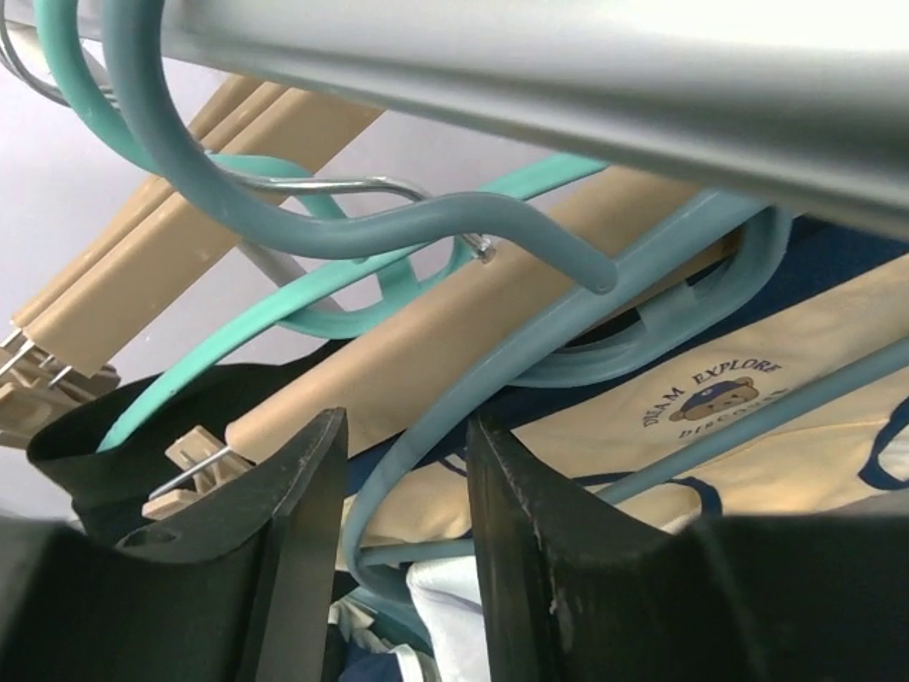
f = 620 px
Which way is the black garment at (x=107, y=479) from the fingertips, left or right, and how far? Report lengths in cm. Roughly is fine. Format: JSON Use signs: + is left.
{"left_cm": 11}
